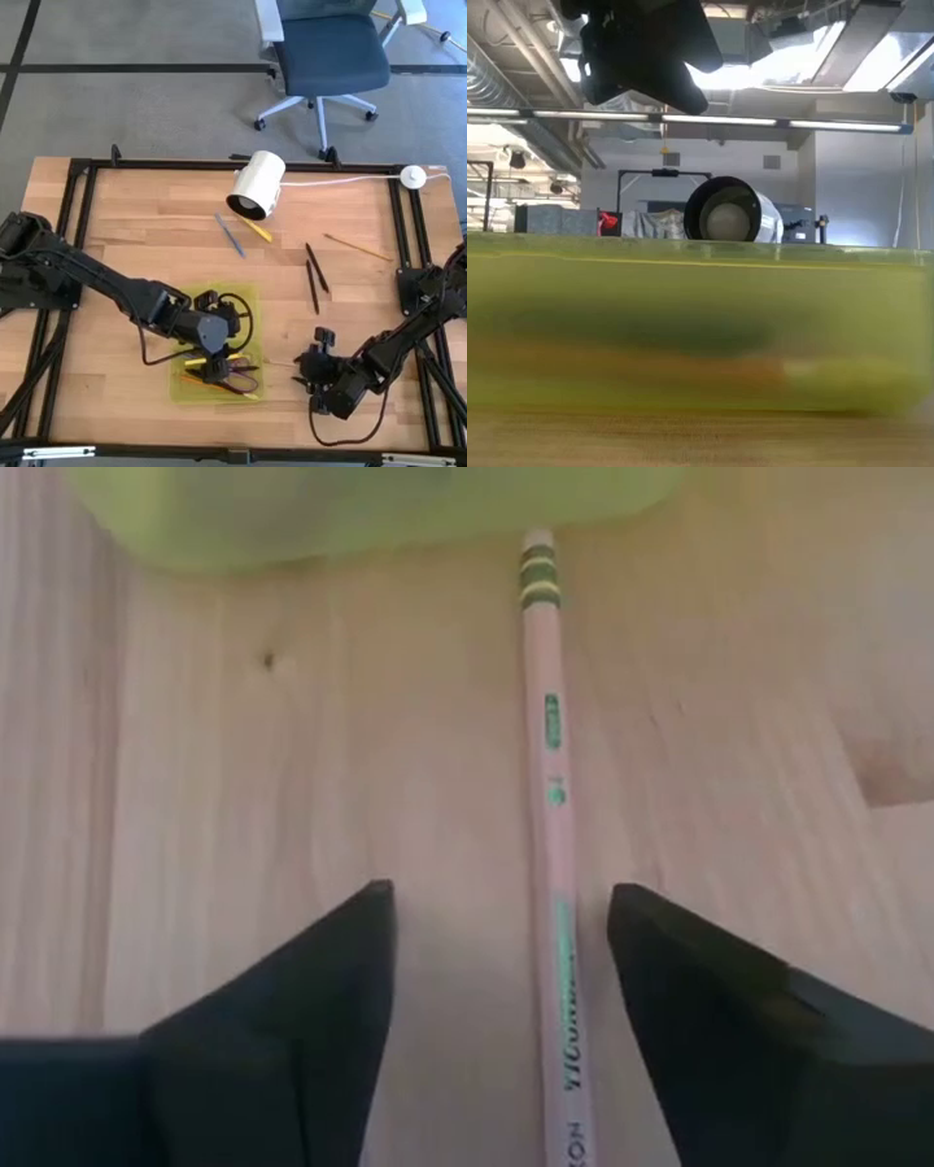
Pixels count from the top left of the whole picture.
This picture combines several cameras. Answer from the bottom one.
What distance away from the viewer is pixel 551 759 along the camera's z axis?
116 mm

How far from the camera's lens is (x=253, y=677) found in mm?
120

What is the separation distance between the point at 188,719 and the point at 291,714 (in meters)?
0.019

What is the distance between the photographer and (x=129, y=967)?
10.1cm

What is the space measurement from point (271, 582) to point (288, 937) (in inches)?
2.87

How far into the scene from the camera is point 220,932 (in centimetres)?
10.4

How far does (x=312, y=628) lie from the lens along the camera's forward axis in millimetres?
124

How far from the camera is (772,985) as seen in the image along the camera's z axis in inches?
2.77

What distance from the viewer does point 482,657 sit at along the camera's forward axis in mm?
124

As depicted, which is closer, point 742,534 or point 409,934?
point 409,934

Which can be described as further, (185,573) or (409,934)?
(185,573)

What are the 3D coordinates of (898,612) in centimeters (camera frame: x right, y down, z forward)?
(9.0, -4.3, 13.2)

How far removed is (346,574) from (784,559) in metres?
0.093

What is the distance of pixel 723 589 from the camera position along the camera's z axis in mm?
132

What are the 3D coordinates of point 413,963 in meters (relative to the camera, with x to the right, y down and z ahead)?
(-0.009, 0.024, 0.104)

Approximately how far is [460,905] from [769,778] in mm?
62

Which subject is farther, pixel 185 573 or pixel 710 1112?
pixel 185 573
